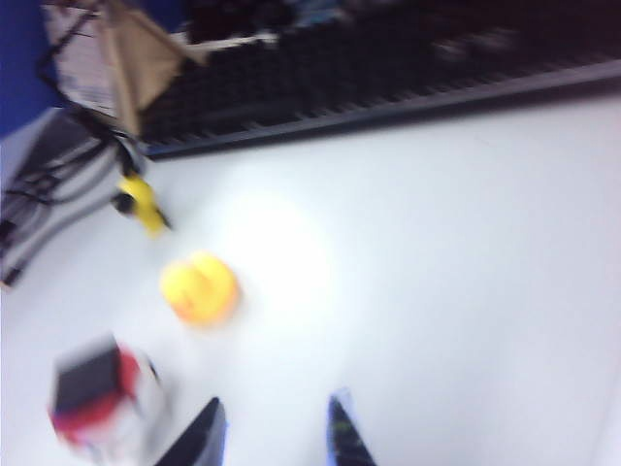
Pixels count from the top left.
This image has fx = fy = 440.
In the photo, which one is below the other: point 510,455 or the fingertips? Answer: In the photo, point 510,455 is below the fingertips.
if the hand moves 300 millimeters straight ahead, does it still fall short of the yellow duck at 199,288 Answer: No.
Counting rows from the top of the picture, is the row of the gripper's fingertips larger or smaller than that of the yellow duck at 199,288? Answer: The row number is larger for the gripper's fingertips.
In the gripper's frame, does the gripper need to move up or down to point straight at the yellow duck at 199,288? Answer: In the end effector's frame, pointing straight at the yellow duck at 199,288 requires the gripper to move down.
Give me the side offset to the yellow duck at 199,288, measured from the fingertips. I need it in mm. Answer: With respect to the gripper tips, the lateral displacement of the yellow duck at 199,288 is 68 millimeters left.
